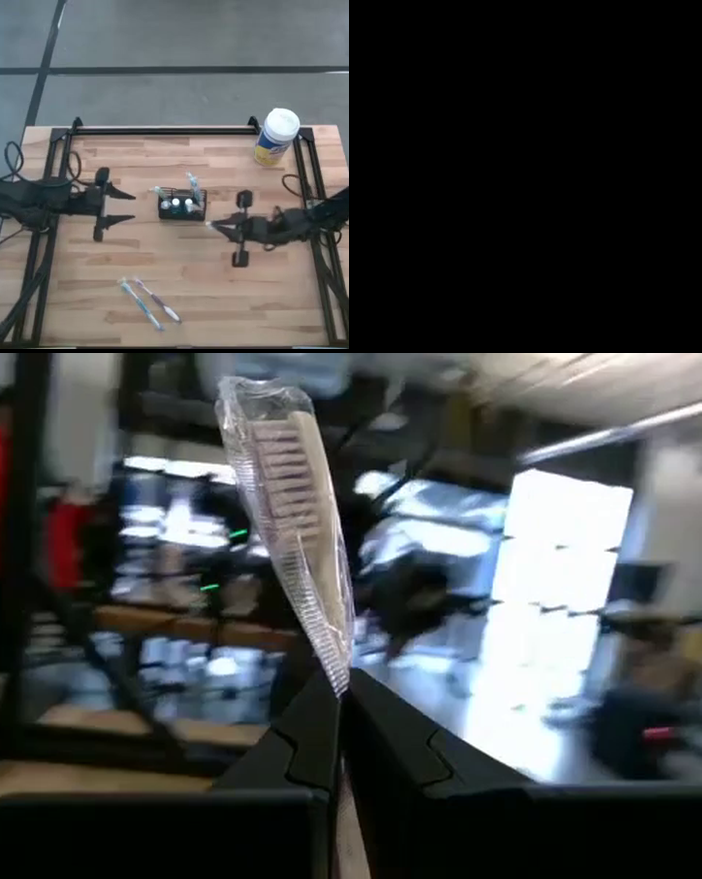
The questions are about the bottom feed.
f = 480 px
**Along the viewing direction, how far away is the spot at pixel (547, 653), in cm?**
Looks like 481.0 cm.

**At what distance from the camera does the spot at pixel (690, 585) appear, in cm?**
About 473.4 cm from the camera.

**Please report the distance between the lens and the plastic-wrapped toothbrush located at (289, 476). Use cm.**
Roughly 11.0 cm from the viewpoint.

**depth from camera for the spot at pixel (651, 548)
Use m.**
I'd say 4.688 m.

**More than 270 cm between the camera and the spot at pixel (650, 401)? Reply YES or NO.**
YES

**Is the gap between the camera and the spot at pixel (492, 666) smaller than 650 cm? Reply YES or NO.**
YES

